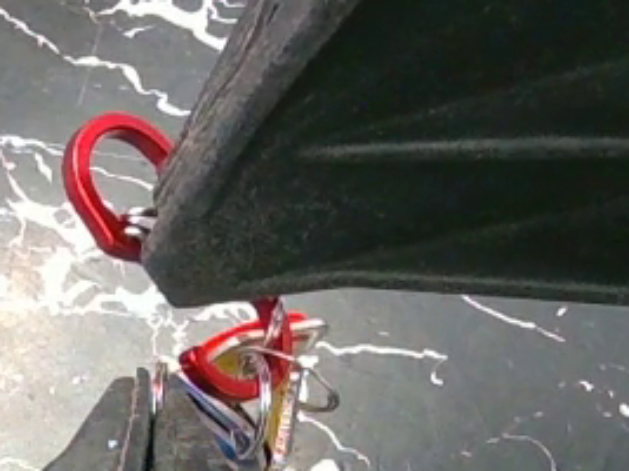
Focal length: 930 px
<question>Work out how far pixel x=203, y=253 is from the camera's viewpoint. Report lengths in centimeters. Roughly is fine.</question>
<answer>13</answer>
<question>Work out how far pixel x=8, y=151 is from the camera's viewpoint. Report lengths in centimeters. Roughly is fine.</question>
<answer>31</answer>
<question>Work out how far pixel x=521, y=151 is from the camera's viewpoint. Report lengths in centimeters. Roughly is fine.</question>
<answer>11</answer>
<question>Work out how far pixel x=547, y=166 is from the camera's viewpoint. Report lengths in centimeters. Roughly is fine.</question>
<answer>11</answer>
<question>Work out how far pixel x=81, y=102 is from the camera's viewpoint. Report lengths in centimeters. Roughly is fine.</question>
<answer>33</answer>
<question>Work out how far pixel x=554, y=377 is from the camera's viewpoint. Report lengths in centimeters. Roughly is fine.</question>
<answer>30</answer>
